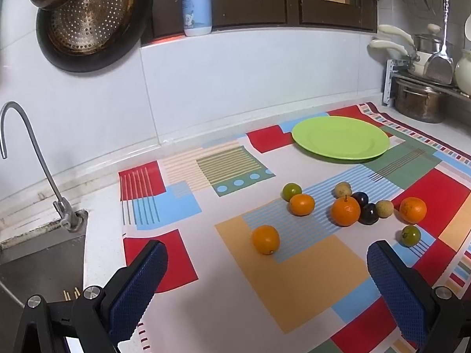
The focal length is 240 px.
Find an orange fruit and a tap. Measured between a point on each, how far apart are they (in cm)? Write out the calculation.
Orange fruit: pixel (345, 208), depth ≈ 29.2 cm
Tap: pixel (70, 221), depth ≈ 30.5 cm
Offset across the image ≈ 43.7 cm
Depth offset = 30.5 - 29.2 = 1.3 cm
Straight-line distance = √(offset across the image² + depth offset²) = √(43.7² + 1.3²) = 43.7 cm
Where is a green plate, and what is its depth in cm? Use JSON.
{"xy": [326, 135], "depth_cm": 52.5}
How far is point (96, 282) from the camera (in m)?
0.231
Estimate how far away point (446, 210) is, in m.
0.306
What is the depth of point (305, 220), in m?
0.319
